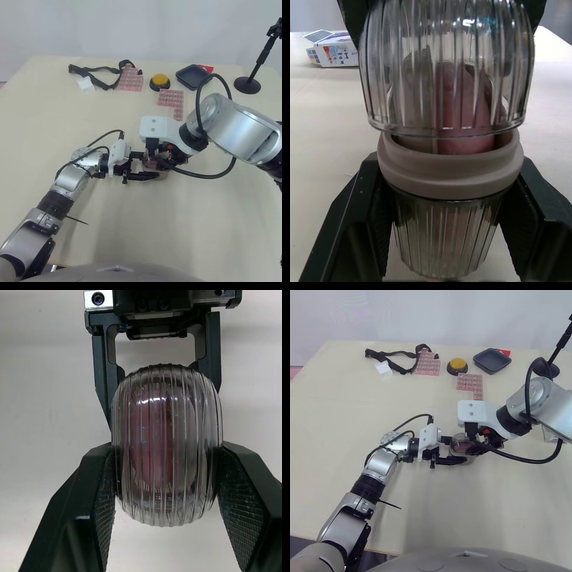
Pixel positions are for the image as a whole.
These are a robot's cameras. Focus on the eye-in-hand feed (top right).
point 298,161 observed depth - 18.0 cm
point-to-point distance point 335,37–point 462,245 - 36.3 cm
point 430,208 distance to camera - 6.4 cm
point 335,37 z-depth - 34.1 cm
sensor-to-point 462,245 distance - 7.7 cm
